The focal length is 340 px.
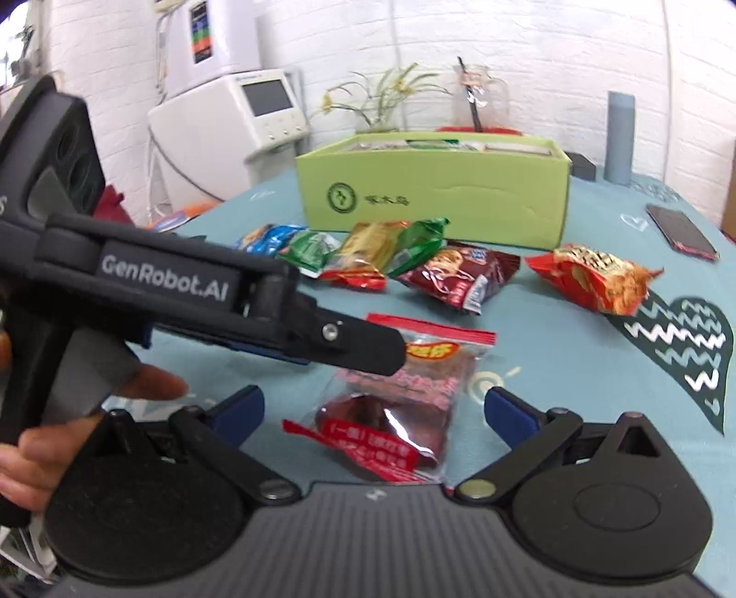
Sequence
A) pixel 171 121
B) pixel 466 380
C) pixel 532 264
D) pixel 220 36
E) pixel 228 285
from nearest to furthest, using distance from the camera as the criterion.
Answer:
pixel 228 285
pixel 466 380
pixel 532 264
pixel 220 36
pixel 171 121

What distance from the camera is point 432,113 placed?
29.27 inches

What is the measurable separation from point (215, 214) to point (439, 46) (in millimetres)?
630

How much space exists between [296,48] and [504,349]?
0.979 metres

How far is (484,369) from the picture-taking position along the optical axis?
0.634 ft

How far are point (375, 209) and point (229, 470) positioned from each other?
0.318 m

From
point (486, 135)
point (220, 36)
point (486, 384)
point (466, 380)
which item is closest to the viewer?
point (466, 380)

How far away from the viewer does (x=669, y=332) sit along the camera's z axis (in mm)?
189

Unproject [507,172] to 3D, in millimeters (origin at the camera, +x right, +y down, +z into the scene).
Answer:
(114, -118, 274)

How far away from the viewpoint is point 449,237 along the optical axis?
0.333 m

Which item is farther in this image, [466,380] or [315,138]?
[315,138]

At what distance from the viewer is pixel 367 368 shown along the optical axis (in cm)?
12.5

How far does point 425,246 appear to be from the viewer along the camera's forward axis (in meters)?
0.273

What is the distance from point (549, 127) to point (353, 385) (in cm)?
77.8

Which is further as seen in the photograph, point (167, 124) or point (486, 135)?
point (167, 124)

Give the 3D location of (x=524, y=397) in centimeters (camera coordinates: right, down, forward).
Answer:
(8.0, 5.0, 17.2)

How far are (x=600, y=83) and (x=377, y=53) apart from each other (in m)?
0.544

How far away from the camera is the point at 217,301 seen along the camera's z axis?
7.2 cm

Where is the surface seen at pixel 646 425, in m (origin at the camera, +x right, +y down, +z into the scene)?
(0.074, 0.033, 0.069)

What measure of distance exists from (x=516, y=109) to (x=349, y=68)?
1.433 ft

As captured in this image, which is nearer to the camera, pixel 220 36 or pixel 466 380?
pixel 466 380

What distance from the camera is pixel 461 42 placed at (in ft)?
1.989

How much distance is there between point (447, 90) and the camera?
69.3cm
